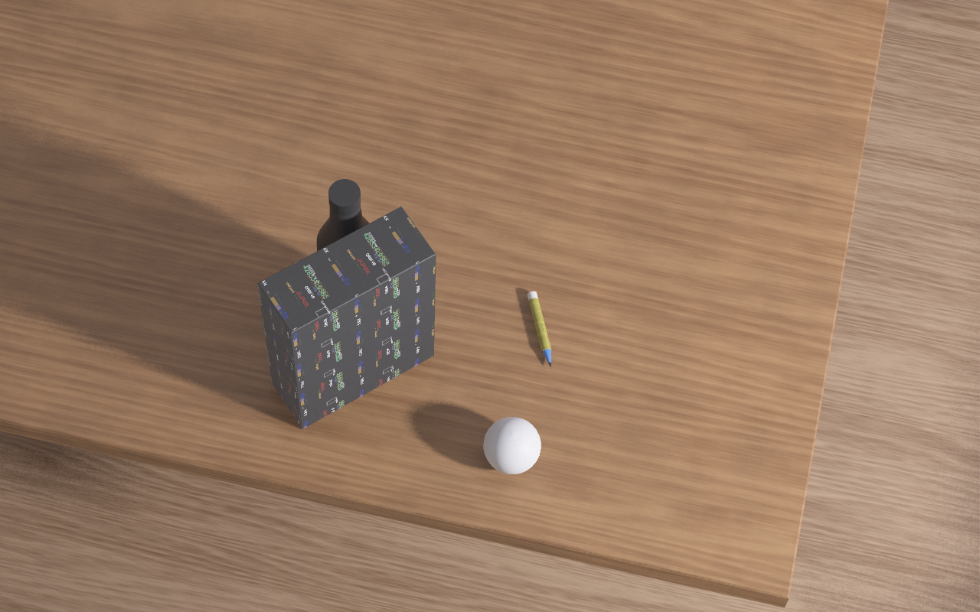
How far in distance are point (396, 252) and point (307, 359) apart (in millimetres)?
133

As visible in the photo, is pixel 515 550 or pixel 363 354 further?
pixel 515 550

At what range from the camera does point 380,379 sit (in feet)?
6.743

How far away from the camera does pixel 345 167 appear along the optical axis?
86.15 inches

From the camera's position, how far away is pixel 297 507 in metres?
2.698

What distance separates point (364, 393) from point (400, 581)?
2.137 feet

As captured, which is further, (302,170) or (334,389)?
(302,170)

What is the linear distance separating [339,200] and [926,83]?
4.619 ft

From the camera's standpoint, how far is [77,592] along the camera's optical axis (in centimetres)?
263.4

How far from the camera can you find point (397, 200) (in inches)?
85.49

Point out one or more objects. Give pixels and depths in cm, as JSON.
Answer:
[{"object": "ball", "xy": [512, 445], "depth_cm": 198.5}]

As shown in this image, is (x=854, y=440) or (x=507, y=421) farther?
(x=854, y=440)

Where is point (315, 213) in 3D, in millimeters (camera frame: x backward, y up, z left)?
(-2160, 98, 184)

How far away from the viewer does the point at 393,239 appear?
1902mm

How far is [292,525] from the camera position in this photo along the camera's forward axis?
2.686 m

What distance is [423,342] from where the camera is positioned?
80.45 inches

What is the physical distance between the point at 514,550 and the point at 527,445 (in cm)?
71.5

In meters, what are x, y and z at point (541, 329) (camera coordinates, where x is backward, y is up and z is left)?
(-2.095, -0.024, -0.053)
